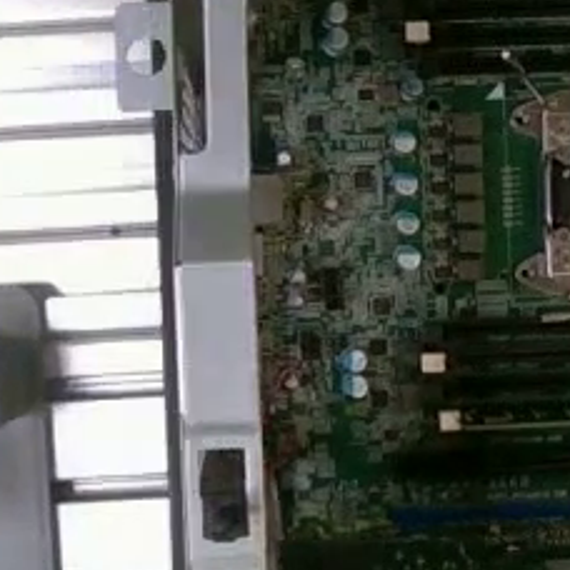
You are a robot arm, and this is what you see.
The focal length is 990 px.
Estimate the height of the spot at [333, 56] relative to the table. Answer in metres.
0.018m
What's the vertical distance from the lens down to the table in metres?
0.375m
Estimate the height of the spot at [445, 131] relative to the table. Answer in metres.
0.018m
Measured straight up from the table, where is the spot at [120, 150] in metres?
0.000m
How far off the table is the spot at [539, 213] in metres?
0.018m
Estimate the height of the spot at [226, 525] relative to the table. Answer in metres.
0.167m
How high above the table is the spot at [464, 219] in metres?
0.023m
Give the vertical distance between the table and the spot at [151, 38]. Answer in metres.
0.152m
